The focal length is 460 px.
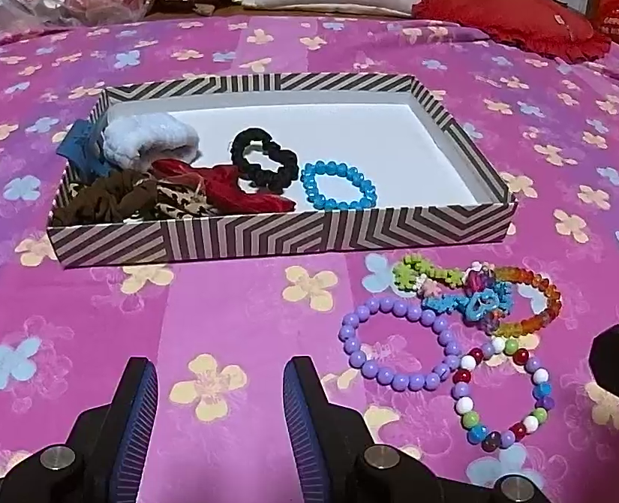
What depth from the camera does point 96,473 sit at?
6.9cm

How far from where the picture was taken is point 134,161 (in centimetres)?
31.9

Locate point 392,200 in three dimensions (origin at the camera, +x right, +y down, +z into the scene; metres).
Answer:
(0.066, -0.040, 0.363)

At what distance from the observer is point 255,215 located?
28.1 cm

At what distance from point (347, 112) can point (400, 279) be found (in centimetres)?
23.2

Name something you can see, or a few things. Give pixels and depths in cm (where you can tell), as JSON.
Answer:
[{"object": "purple bracelet", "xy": [349, 341]}, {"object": "red cushion", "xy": [506, 10], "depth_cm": 76.8}, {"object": "striped tray", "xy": [296, 236], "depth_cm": 29.8}, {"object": "multicoloured bead bracelet", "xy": [461, 401]}, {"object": "blue bead bracelet", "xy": [307, 183]}, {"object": "black scrunchie", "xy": [244, 153], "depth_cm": 39.8}]

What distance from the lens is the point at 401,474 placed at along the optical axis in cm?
7.6

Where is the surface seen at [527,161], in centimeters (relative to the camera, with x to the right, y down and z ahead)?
(22.9, -9.1, 43.4)

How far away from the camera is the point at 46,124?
17.22 inches

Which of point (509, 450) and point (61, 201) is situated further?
point (61, 201)

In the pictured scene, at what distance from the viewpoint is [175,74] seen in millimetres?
534

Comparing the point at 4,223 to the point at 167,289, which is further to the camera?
the point at 4,223

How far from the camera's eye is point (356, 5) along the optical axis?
909 mm

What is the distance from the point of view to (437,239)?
1.059ft

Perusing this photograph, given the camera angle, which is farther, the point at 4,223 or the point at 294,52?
the point at 294,52

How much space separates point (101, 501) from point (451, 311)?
250mm

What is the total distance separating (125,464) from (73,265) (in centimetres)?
24.3

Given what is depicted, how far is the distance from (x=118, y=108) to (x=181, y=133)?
0.130 meters
